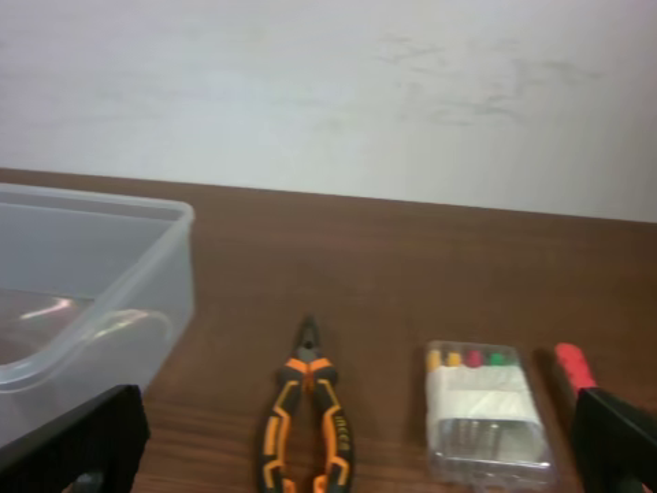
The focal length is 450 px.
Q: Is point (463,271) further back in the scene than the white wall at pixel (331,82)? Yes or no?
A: no
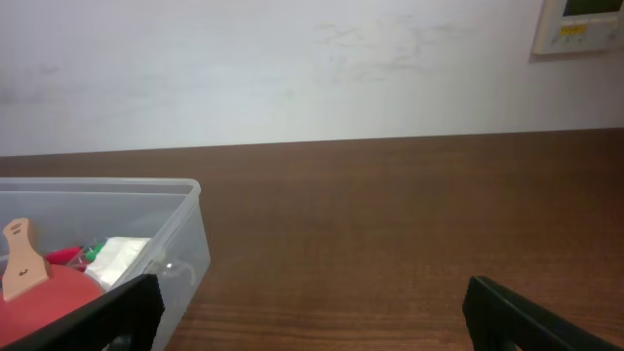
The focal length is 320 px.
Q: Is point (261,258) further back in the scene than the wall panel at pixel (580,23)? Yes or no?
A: no
